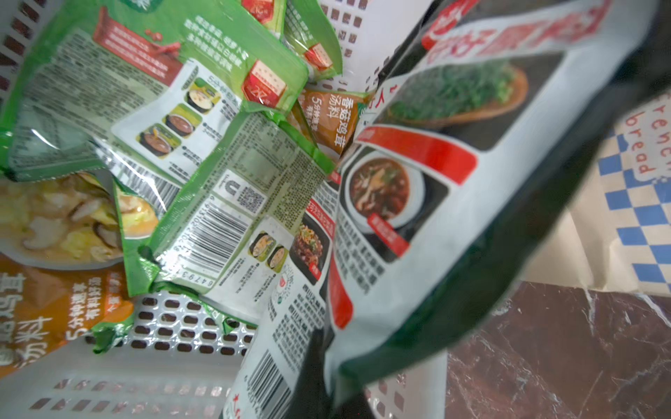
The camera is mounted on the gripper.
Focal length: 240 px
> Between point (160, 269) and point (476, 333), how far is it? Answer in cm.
~28.0 centimeters
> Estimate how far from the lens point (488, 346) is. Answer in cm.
~23.9 centimeters
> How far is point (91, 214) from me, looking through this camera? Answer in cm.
~15.7 centimeters
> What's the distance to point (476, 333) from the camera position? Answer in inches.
~9.4 inches
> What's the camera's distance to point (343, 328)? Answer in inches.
~2.7 inches
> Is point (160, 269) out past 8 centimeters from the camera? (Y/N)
Y
